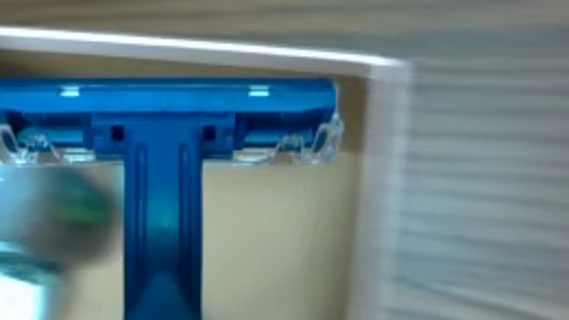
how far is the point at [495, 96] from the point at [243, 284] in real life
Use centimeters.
Approximately 12.4 centimeters.

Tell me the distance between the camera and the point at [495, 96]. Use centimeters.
Approximately 30.0 centimeters.

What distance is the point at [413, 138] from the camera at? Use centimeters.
Approximately 29.7 centimeters.

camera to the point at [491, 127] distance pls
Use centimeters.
Approximately 29.7 centimeters.

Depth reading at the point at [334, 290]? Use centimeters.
Approximately 28.3 centimeters.

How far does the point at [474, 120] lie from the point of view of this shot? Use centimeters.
Approximately 29.8 centimeters.

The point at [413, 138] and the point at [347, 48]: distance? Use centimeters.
Approximately 4.6 centimeters.

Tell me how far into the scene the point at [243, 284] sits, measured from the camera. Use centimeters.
Approximately 28.4 centimeters.

